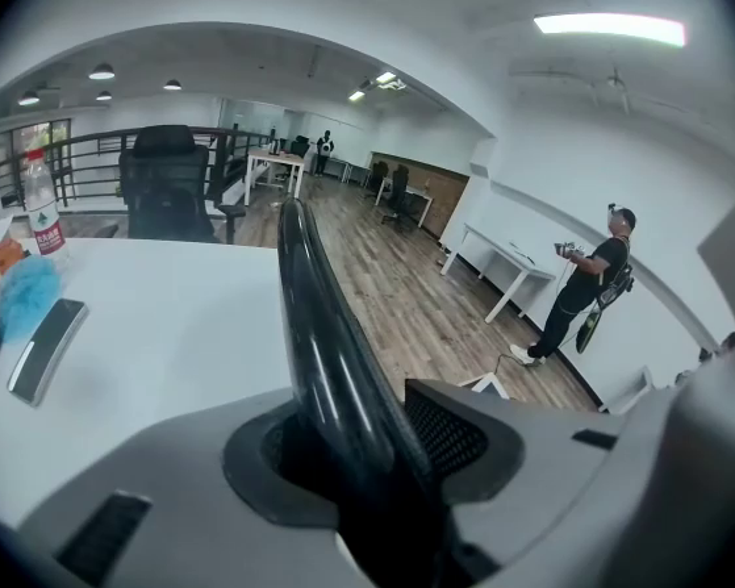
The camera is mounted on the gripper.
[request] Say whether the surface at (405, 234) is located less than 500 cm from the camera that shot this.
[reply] Yes
